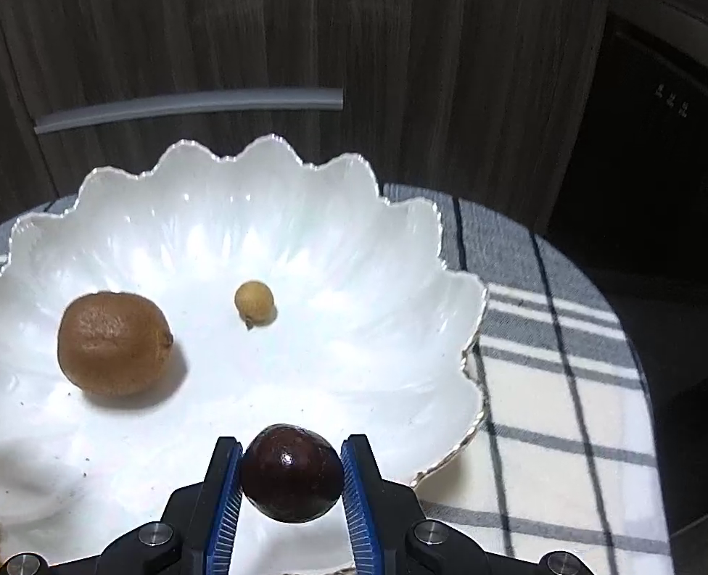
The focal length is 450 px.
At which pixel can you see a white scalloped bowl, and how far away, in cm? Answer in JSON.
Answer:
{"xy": [357, 268], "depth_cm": 26.9}

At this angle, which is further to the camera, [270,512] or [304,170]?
[304,170]

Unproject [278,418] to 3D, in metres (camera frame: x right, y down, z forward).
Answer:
(-0.038, 0.066, 0.218)

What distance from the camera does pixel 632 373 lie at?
0.852 feet

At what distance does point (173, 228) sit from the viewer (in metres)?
0.287

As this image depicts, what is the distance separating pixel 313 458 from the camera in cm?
10.5

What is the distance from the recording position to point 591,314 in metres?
0.294

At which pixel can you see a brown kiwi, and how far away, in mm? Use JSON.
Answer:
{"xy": [114, 342], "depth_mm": 192}

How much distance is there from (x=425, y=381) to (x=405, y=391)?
0.048 ft

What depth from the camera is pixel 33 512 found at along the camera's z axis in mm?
143

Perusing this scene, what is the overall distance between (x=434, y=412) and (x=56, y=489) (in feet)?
0.610

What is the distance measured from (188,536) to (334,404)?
0.157m

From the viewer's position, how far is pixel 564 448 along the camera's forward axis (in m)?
0.221

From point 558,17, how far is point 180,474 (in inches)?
30.03

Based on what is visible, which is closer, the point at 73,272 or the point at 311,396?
the point at 311,396

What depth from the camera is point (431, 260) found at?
0.232 meters

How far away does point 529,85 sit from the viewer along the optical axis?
65.4 centimetres

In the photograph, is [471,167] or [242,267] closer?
[242,267]

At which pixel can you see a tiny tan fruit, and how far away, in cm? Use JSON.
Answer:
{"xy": [253, 302], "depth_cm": 25.0}

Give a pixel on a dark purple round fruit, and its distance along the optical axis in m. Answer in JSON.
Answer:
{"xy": [291, 484], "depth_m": 0.101}

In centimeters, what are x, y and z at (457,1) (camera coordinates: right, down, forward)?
(16.9, -43.0, 56.2)
